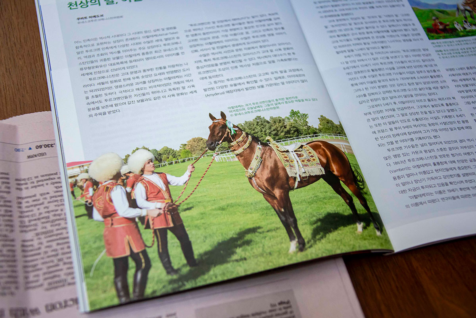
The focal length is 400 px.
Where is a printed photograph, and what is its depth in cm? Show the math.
Pixel: (219, 207)
Endpoints: (79, 233), (364, 181)
Size in the image = √((364 − 79)² + (233 − 181)²) = 290 px
Actual size ≈ 20.0 cm
Depth = focal length × actual size ÷ size in the image = 400 × 20.0 ÷ 290 = 27.6 cm
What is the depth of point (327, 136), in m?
0.311
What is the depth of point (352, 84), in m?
0.329
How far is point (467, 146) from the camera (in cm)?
31.2
